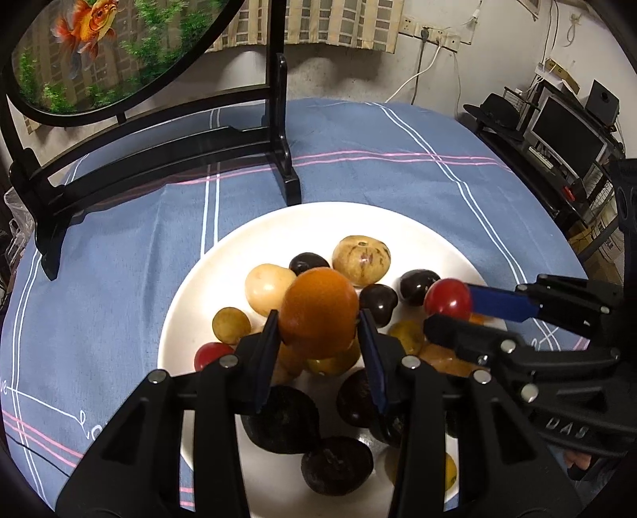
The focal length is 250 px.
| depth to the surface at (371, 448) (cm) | 12 |
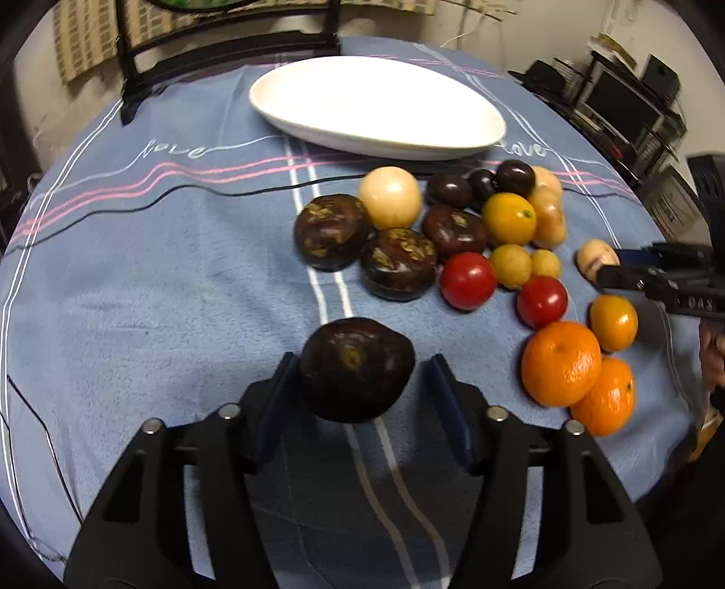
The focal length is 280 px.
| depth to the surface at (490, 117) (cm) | 23 |
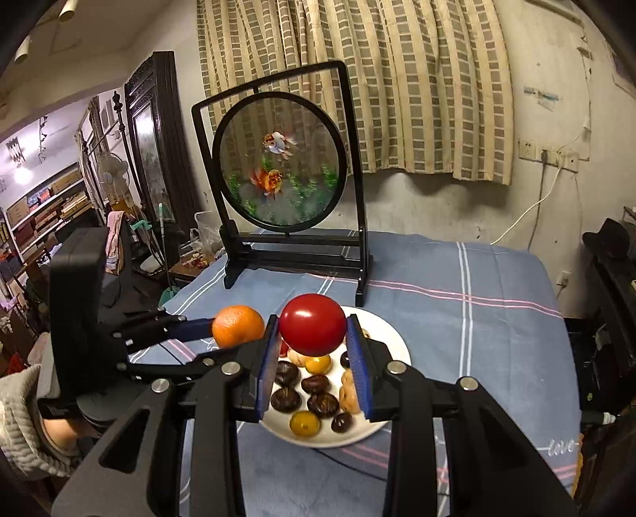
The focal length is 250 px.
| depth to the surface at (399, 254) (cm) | 58 |
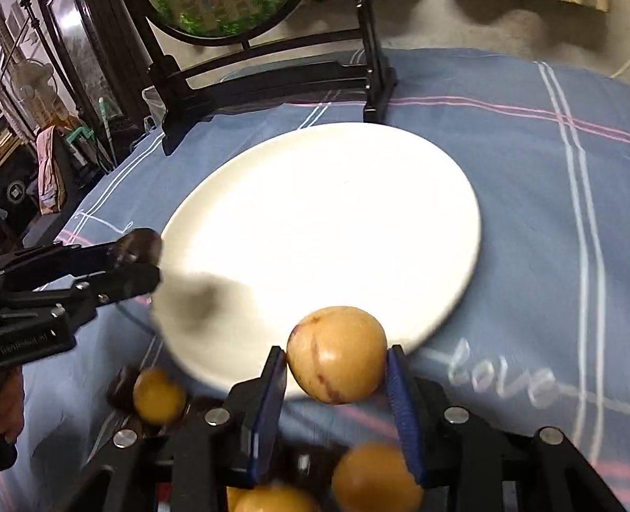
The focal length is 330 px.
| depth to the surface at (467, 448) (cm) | 6 |
